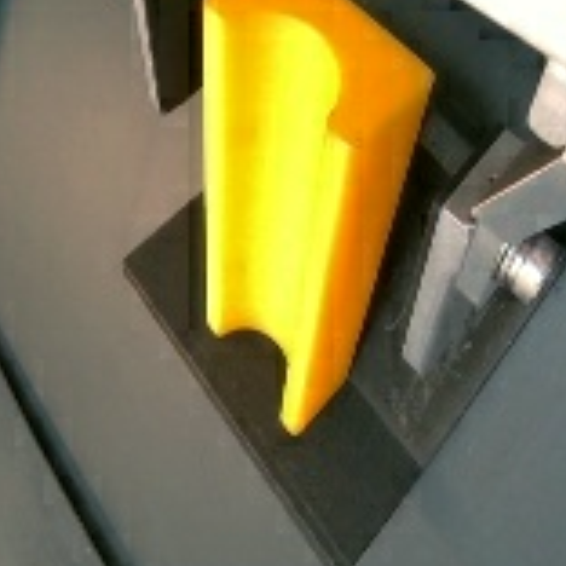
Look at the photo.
Prompt: I'd like to know the distance between the surface at 175,364 and the surface at 38,99. (Unit: inches) Answer in JSON.
Response: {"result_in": 5.2}

Prompt: From the camera, how far is the surface at 128,241? (Unit: inches) Answer in JSON.
Response: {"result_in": 10.5}

Prompt: How far is the surface at 48,506 from the surface at 67,121? (Unit: inches) Answer in JSON.
Response: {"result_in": 5.9}

Prompt: Tell me which of the surface at 419,520 and the surface at 175,364 sits nearer to the lens. Answer in JSON.
Response: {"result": "surface at 419,520"}

Prompt: distance from camera to the surface at 48,506? (Unit: inches) Answer in JSON.
Response: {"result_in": 11.3}

Prompt: Say the depth of the surface at 67,121. (Unit: inches) Answer in JSON.
Response: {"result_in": 11.1}

Prompt: Estimate depth: the surface at 38,99. (Unit: inches) Answer in JSON.
Response: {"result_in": 11.5}

Prompt: From the camera, how far is the surface at 12,277? (Unit: inches) Answer in JSON.
Response: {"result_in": 12.4}

